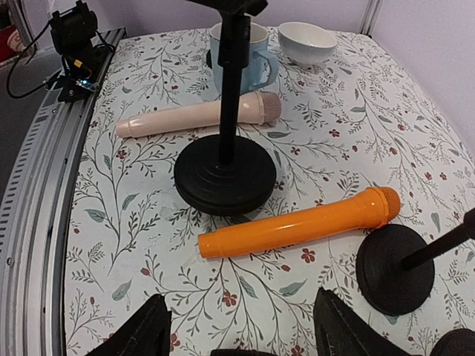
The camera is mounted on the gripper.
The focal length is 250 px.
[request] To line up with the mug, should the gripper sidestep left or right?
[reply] Right.
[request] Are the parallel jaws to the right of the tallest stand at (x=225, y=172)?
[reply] Yes.
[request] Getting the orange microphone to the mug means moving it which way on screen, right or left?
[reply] Left.
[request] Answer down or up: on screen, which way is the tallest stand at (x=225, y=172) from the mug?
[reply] Down.
